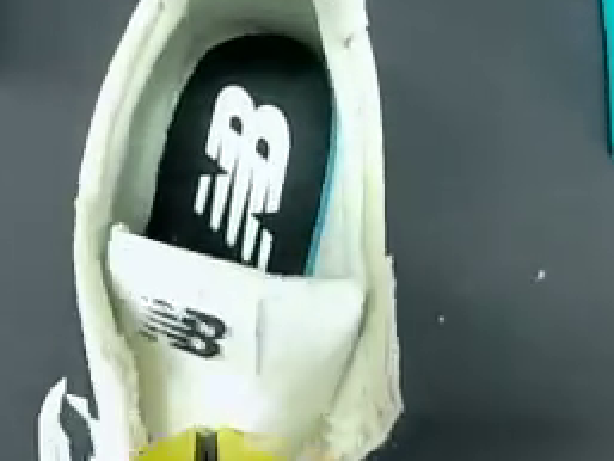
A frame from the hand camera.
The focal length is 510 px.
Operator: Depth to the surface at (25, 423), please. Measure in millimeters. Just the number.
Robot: 179
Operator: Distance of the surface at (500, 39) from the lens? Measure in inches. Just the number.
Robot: 9.4
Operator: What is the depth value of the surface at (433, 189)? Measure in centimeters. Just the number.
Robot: 22.3
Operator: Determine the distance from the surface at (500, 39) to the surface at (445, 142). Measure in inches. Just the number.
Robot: 2.8
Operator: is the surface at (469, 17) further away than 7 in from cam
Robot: yes
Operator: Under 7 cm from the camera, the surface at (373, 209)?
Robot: no
